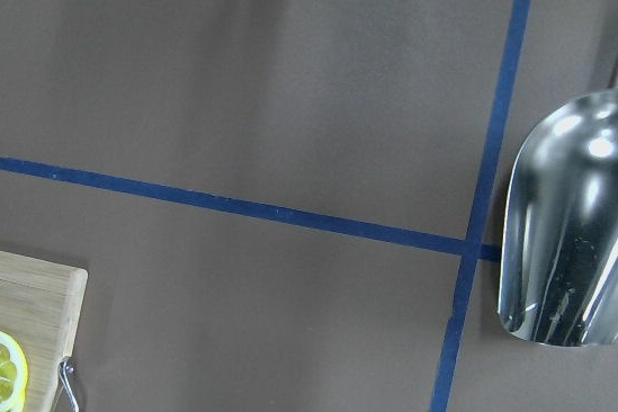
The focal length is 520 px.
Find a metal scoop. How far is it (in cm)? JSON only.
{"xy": [558, 269], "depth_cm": 30.7}
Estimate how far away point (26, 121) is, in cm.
37.6
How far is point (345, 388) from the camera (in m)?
0.341
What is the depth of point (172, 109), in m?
0.361
